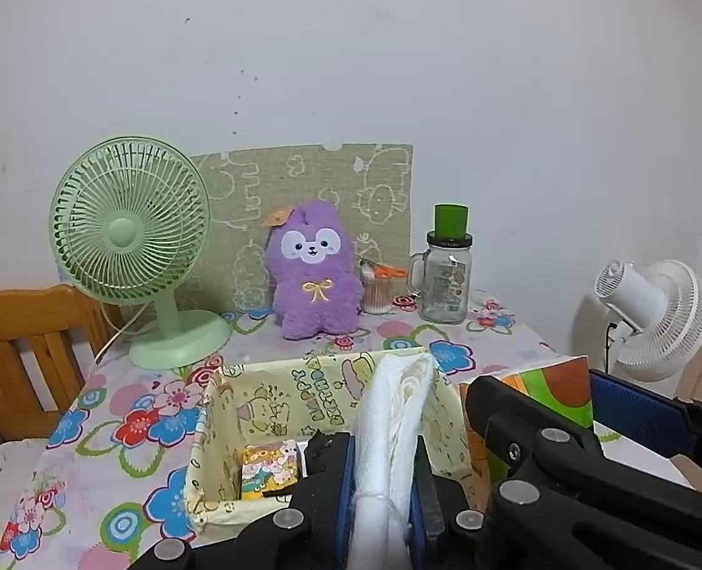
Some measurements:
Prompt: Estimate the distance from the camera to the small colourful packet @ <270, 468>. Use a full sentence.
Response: The distance between the lens and the small colourful packet @ <270, 468> is 29.0 centimetres.

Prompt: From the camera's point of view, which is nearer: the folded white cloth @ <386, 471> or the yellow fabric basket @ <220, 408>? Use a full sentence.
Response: Of the folded white cloth @ <386, 471> and the yellow fabric basket @ <220, 408>, the camera is closer to the folded white cloth.

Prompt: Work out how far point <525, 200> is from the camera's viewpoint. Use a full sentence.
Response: The estimated depth of point <525, 200> from the camera is 72.1 centimetres.

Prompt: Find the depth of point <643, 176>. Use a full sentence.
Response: Point <643, 176> lies at roughly 74.2 centimetres from the camera.

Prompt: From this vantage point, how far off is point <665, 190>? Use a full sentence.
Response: Measured from the camera, point <665, 190> is 76.5 centimetres away.

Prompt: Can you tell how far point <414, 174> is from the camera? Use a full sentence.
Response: From the lens, point <414, 174> is about 67.2 centimetres away.

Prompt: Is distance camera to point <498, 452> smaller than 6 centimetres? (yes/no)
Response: No

